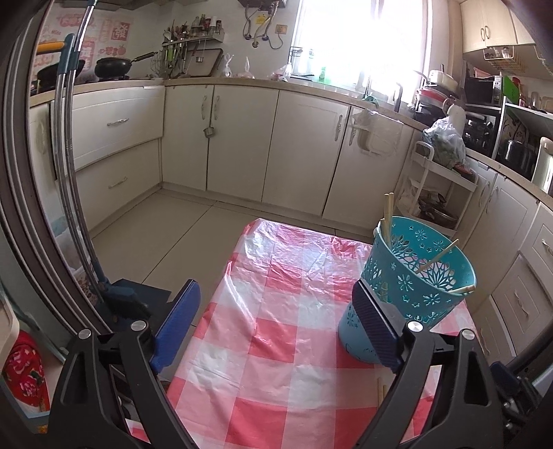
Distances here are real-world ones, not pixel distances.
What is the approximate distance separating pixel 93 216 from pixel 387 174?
5.146 ft

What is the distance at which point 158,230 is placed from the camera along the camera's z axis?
1.017 m

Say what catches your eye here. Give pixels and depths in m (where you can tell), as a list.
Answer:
- mop (69, 172)
- teal perforated bucket (414, 283): 0.140 m
- red-and-white checked table (276, 345): 0.230 m

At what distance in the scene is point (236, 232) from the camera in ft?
3.681

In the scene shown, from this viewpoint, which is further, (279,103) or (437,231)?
(279,103)

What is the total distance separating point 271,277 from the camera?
0.325 metres

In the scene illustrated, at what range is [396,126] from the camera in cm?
77.8

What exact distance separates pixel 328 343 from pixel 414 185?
92.0 centimetres

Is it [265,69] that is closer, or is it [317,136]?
[317,136]

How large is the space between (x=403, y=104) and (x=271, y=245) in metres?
1.654

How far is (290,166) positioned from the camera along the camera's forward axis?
3.714 feet

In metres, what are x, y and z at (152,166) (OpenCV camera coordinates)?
(-0.796, -0.378, 1.181)

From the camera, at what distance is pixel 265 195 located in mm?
1261

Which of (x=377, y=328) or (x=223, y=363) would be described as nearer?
(x=377, y=328)

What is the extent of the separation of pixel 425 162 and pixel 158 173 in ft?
5.144

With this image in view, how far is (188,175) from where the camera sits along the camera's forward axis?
128.2cm

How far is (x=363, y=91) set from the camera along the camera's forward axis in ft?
4.275

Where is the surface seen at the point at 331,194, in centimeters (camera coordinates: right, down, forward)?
(31.7, -16.6, 116.3)
